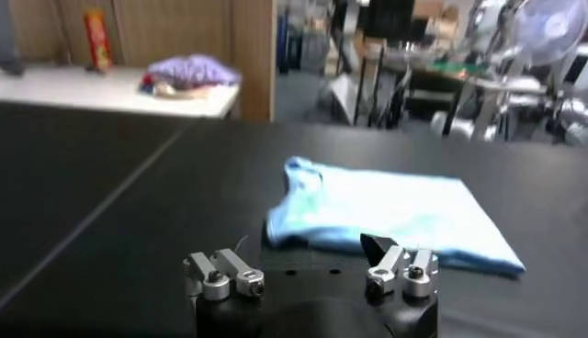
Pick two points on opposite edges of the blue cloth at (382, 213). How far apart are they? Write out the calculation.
Actual size ≈ 28.4 cm
Opposite edges: (283, 201), (495, 227)
Apparent size = √((495 - 283)² + (227 - 201)²) = 214 px
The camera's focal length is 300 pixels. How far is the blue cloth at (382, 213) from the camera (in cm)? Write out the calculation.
Depth = focal length × actual size / apparent size = 300 × 28.4 / 214 = 39.8 cm
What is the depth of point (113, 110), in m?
0.732
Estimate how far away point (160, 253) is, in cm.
32.5
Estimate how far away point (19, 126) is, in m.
0.601
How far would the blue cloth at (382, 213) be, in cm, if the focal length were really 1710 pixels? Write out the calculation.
Depth = focal length × actual size / apparent size = 1710 × 28.4 / 214 = 226.9 cm
